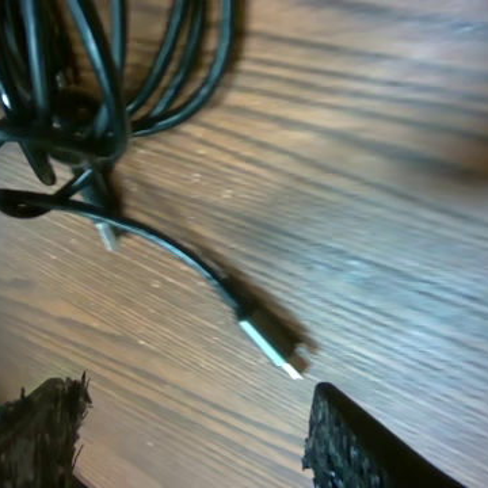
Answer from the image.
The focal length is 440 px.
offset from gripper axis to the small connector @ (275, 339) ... Right by 0.028 m / down by 0.027 m.
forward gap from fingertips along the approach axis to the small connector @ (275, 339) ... 0.059 m.
